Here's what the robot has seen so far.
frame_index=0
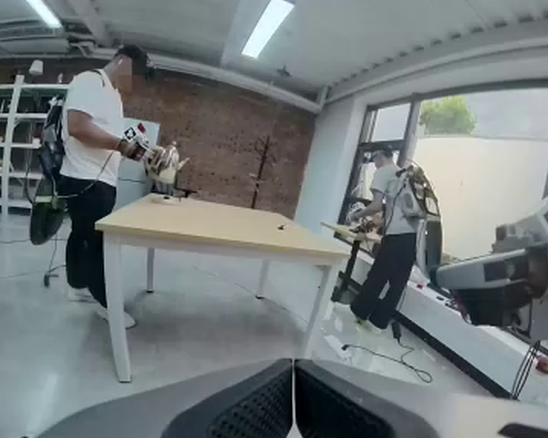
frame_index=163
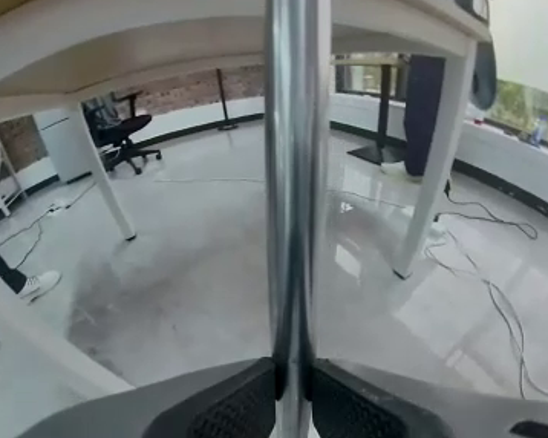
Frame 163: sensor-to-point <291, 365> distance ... 0.08 m
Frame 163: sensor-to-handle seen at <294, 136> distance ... 0.07 m
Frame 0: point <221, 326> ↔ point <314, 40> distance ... 3.18 m
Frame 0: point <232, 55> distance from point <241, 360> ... 3.70 m
